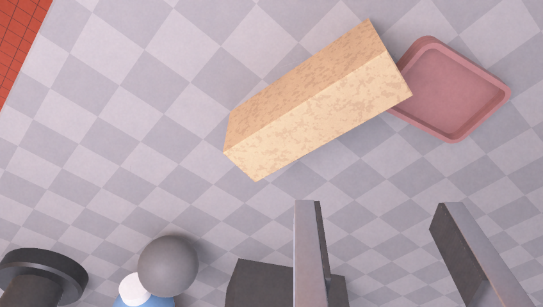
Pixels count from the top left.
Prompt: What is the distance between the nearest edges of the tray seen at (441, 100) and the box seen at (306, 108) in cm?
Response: 0.5

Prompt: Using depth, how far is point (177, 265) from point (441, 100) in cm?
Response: 25.3

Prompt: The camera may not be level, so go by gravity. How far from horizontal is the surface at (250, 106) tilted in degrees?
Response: 90

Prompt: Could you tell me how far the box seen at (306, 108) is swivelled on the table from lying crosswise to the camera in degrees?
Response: 38

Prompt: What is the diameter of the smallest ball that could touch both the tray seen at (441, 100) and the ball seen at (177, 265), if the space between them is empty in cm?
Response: 21.3

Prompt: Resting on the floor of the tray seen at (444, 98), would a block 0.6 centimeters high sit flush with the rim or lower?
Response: yes

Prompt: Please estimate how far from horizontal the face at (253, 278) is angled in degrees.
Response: 90

